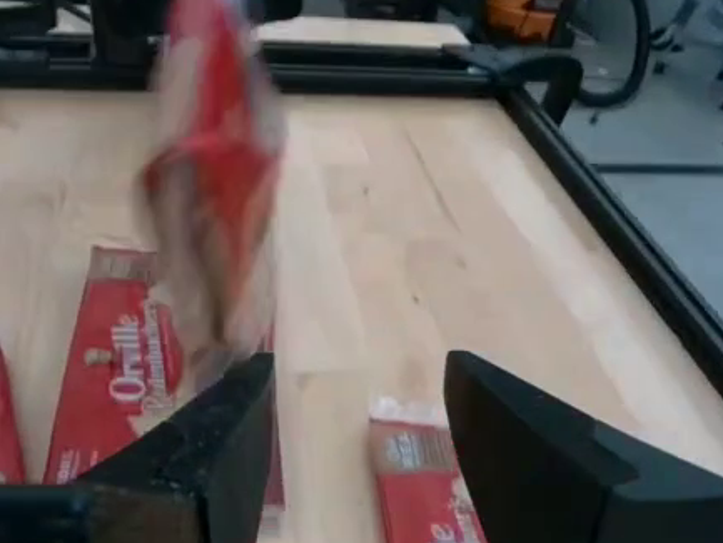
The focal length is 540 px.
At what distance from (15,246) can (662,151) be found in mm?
2546

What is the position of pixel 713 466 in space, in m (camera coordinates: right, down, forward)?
(0.187, 0.105, 0.305)

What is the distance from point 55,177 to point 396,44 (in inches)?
14.64

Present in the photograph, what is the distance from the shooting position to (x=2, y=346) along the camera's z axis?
0.269m

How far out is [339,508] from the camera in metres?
0.250

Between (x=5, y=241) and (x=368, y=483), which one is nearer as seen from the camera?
(x=368, y=483)

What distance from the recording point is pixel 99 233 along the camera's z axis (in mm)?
339

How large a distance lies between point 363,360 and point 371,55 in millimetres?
359

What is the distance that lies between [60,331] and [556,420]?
0.929ft

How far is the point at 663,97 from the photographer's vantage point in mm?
2749

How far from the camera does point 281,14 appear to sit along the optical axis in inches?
8.73

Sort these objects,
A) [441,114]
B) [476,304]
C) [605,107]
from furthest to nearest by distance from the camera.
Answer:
[605,107], [441,114], [476,304]

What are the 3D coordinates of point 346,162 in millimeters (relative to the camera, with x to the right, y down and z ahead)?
(-14, -88, 442)

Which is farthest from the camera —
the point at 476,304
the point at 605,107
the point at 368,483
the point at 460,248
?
the point at 605,107

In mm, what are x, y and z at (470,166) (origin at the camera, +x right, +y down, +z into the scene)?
(90, -89, 471)

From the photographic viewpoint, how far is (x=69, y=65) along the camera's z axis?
43.9cm

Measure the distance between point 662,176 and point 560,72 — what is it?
1.918 metres

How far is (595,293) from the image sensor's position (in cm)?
38.5

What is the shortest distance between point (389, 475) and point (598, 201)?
290 millimetres

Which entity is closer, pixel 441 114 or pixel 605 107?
pixel 441 114

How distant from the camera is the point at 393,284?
35.7cm

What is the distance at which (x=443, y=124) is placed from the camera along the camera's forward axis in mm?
511

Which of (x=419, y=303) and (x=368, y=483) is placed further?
(x=419, y=303)
